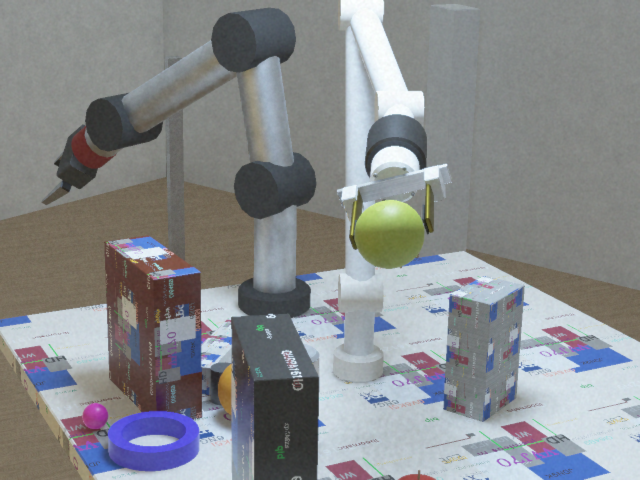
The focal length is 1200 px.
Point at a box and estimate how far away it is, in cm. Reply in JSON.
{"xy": [154, 326], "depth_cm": 143.4}
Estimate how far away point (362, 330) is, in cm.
160.2
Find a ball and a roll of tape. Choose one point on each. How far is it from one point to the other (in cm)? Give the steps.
Ball: pixel (95, 416), depth ≈ 145.3 cm
Roll of tape: pixel (153, 454), depth ≈ 136.5 cm
Gap across the image ≈ 8.8 cm
Depth gap = 145.3 − 136.5 = 8.8 cm
Straight-line distance = √(gap across the image² + depth gap²) = √(8.8² + 8.8²) = 12.4 cm
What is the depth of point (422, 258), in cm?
212.4
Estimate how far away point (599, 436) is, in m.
1.476
